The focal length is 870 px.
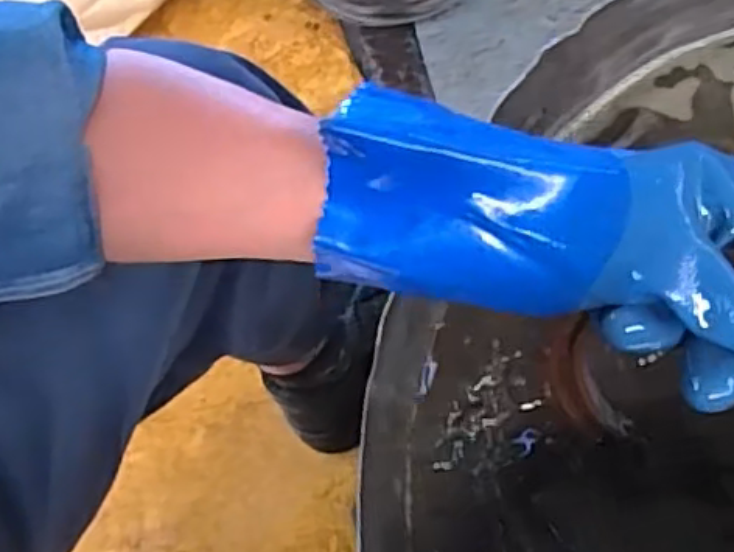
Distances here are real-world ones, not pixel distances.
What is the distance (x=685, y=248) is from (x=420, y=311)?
20.9cm

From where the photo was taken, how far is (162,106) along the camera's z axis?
34.8 cm

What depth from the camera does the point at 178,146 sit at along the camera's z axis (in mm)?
344

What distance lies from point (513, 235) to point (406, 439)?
0.618 feet

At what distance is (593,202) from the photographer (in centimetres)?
31.1

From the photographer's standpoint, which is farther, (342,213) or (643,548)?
(643,548)

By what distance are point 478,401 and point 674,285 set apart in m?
0.189

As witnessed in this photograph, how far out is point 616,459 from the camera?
1.466ft

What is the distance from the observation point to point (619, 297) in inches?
12.45

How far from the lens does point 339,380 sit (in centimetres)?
72.5

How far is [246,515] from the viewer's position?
2.615 feet

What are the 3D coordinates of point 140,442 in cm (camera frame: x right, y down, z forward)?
(-20.7, 15.4, 85.0)

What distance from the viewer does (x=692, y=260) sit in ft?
0.997

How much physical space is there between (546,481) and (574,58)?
0.232 metres

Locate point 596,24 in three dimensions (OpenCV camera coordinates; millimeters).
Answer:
(125, -138, 459)

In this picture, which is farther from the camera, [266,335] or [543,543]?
[266,335]

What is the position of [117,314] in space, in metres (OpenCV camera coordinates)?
(-0.110, 0.017, 0.407)

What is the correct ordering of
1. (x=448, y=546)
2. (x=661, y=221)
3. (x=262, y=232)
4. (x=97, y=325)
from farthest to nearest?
(x=448, y=546) → (x=97, y=325) → (x=262, y=232) → (x=661, y=221)

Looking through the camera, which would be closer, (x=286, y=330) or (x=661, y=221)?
(x=661, y=221)

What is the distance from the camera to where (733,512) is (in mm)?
417

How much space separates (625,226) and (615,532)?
7.81 inches

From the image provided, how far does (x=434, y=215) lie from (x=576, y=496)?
8.00 inches

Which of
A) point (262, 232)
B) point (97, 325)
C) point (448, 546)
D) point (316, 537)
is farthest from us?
point (316, 537)
